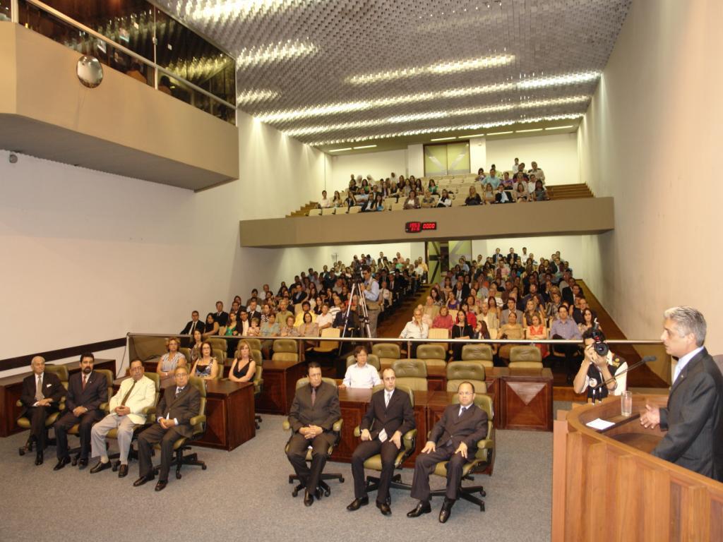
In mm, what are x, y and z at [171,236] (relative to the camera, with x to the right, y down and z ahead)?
(-4122, -742, 11359)

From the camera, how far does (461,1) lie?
888 cm

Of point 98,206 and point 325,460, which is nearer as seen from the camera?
point 325,460

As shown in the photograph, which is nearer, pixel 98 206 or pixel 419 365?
pixel 419 365

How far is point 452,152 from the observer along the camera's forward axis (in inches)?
790

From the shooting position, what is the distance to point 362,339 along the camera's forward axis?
7.82 meters

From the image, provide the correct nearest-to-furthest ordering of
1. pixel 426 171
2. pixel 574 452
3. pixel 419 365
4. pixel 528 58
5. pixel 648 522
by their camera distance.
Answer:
pixel 648 522 → pixel 574 452 → pixel 419 365 → pixel 528 58 → pixel 426 171

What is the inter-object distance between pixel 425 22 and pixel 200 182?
5470mm

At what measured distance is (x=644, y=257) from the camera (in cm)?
855

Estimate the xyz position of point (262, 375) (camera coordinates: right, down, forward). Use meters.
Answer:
(-1.44, 1.52, 7.59)

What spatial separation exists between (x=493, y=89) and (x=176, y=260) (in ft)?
28.9

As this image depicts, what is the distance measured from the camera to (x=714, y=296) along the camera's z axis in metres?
5.30

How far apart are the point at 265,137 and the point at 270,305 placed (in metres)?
6.42

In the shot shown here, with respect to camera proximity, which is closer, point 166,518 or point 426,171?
point 166,518

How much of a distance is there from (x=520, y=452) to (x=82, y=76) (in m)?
7.23

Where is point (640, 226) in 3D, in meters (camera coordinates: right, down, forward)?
(4.69, -0.75, 8.81)

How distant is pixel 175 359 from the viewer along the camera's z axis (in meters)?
7.81

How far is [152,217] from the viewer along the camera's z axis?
425 inches

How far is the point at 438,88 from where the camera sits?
1309 cm

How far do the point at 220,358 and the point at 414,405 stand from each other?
371cm

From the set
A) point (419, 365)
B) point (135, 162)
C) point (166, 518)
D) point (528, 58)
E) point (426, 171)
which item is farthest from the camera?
point (426, 171)

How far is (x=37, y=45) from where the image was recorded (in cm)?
640

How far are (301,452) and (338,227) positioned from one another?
29.6 feet
